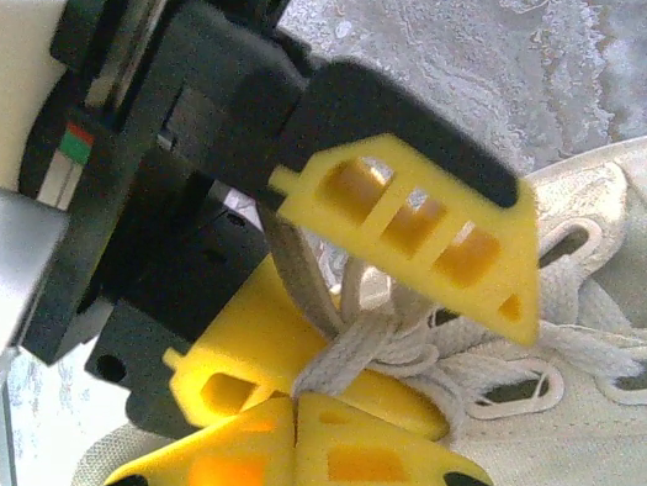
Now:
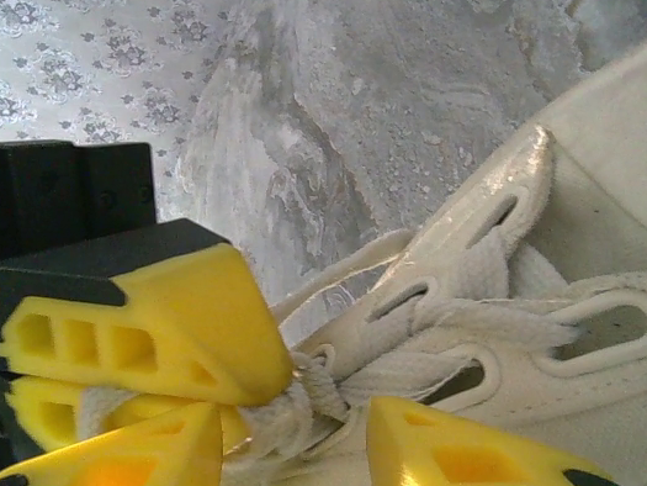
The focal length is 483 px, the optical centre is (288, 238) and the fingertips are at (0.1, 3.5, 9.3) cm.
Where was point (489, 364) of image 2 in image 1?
[555, 380]
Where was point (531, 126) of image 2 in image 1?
[600, 160]
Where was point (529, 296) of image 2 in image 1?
[597, 327]
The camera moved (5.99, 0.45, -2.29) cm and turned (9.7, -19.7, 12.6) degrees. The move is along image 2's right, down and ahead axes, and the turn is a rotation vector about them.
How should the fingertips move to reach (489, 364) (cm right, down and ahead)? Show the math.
Same point in image 1: (555, 380)
Lens distortion: small
Corrected for the turn = (555, 380) rotated by (-9.7, 19.7, -12.6) degrees = (922, 430)
Shift in x = 922 − 489 = 433 px
Pixels from centre = 922 − 288 = 634 px
Depth = (focal length × move right − pixels from centre × move ahead) / shift = (483 × 5.99 − 634 × (-2.29)) / 433 = (2893.17 − (-1451.86)) / 433 = 4345.03 / 433 = 10.0 cm
Right of the camera = (x − centre x) × depth / focal length = (489 − 288) × 10.0 / 483 = 4.2 cm
Down from the camera = (y − centre y) × depth / focal length = (364 − 238) × 10.0 / 483 = 2.6 cm
From the fingertips = (right, down, depth) − fingertips = (4.2, 2.6, 10.0) − (0.1, 3.5, 9.3) = (4.1, -0.9, 0.7) cm
Between the fingers? maybe
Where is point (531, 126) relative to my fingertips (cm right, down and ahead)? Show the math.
Same point in image 1: (600, 160)
Lens distortion: small
Corrected for the turn = (600, 160) rotated by (-9.7, 19.7, -12.6) degrees = (871, 120)
Shift in x = 871 − 531 = 340 px
Pixels from centre = 871 − 288 = 583 px
Depth = (focal length × move right − pixels from centre × move ahead) / shift = (483 × 5.99 − 583 × (-2.29)) / 340 = (2893.17 − (-1335.07)) / 340 = 4228.24 / 340 = 12.4 cm
Right of the camera = (x − centre x) × depth / focal length = (531 − 288) × 12.4 / 483 = 6.2 cm
Down from the camera = (y − centre y) × depth / focal length = (126 − 238) × 12.4 / 483 = -2.9 cm
From the fingertips = (right, down, depth) − fingertips = (6.2, -2.9, 12.4) − (0.1, 3.5, 9.3) = (6.1, -6.4, 3.1) cm
Between the fingers? no
